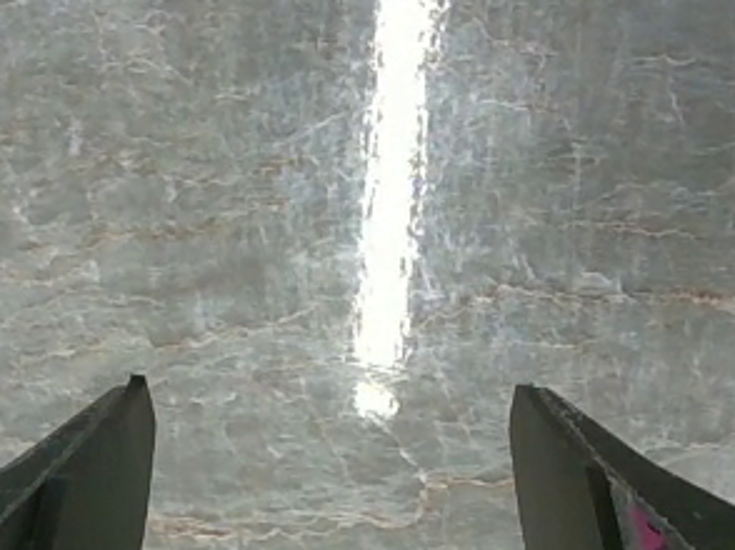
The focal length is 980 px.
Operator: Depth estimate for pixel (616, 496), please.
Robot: 10.0 centimetres
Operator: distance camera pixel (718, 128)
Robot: 21.6 centimetres
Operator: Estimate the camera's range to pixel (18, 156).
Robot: 28.2 centimetres
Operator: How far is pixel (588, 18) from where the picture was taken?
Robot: 21.8 centimetres
